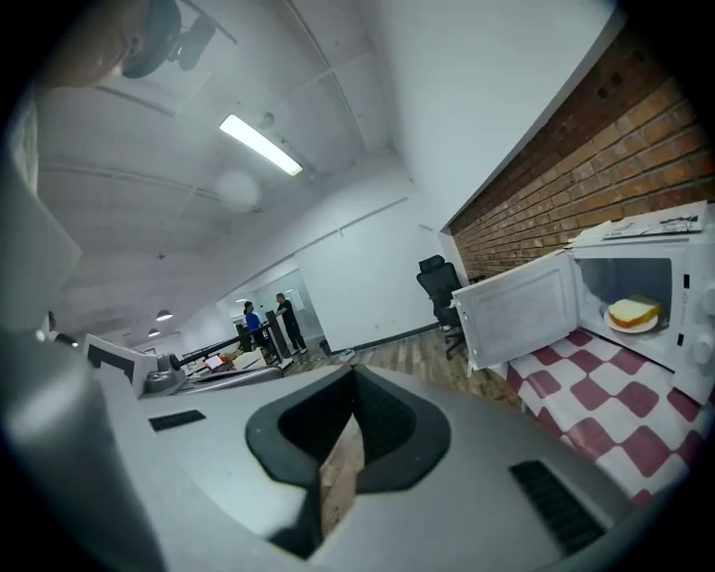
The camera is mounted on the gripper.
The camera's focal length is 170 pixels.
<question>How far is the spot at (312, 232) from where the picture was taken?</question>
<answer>9.7 ft</answer>
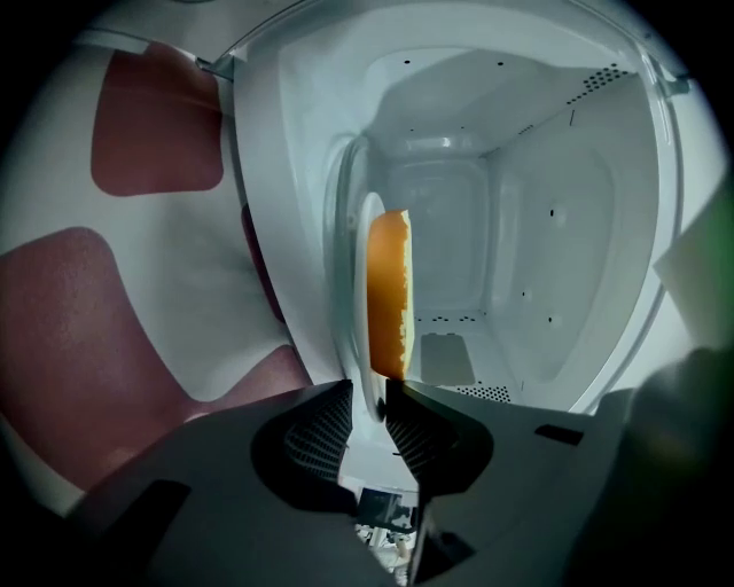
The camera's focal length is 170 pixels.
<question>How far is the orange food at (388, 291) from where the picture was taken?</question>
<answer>0.3 ft</answer>
